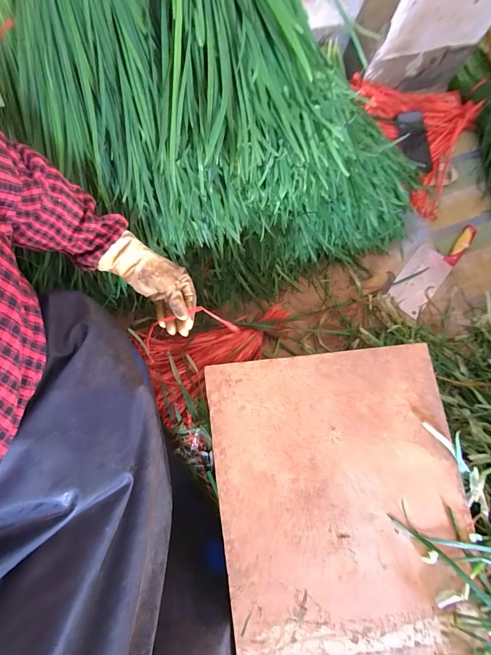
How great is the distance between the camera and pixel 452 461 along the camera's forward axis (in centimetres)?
49.7

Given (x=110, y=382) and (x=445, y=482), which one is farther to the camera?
(x=445, y=482)

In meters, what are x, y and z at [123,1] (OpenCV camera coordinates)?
(-0.170, -0.438, 0.438)

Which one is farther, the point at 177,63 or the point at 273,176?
the point at 273,176

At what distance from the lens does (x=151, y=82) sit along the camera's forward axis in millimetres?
470

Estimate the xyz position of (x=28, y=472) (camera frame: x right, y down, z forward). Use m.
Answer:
(-0.189, 0.126, 0.250)

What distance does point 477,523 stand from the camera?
486 mm

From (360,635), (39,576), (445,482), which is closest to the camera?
(39,576)

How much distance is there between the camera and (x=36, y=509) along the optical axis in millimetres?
256

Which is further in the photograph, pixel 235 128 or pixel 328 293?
pixel 328 293

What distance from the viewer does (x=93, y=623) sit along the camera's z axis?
25.7 centimetres

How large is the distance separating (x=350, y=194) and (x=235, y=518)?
63.3cm

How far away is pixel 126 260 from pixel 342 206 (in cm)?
46.2

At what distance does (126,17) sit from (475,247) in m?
0.919

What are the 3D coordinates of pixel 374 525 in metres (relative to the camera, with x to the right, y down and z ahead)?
(0.172, 0.276, 0.461)

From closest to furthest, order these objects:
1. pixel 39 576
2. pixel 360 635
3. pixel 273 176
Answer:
1. pixel 39 576
2. pixel 360 635
3. pixel 273 176

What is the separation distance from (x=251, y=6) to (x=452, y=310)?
763 millimetres

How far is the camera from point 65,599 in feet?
0.814

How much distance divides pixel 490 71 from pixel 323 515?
1.183m

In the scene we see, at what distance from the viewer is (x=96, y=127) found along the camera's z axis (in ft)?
1.621

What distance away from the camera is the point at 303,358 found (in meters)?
0.514

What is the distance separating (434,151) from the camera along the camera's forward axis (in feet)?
3.244

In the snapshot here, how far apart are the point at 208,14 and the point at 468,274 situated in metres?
0.822
